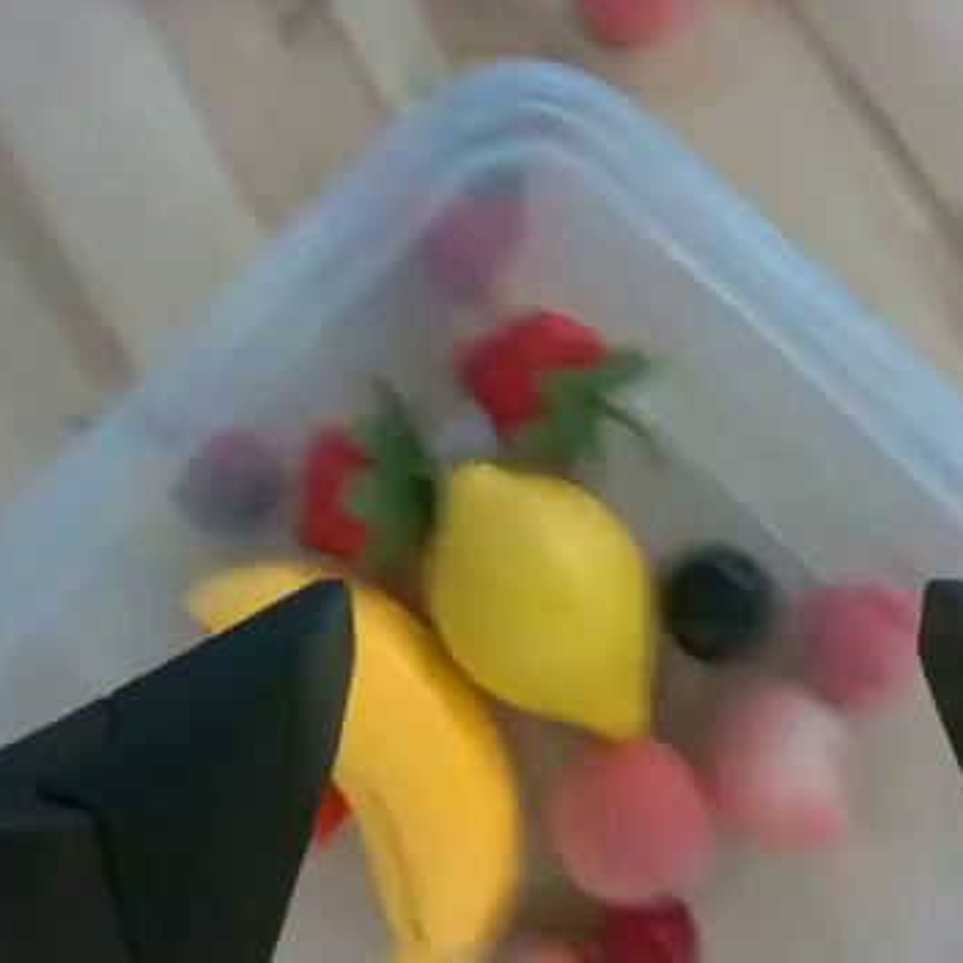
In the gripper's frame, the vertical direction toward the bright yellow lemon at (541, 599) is down.
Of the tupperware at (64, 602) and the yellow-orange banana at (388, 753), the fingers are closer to the yellow-orange banana.
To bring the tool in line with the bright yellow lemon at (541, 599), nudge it left.
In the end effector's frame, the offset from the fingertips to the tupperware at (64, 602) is 0.132 m to the left, 0.046 m down and 0.086 m forward.
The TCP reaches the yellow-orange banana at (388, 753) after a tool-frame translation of 0.047 m to the left, 0.053 m down and 0.042 m forward.
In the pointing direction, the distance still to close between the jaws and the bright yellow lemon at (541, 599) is 0.050 m.
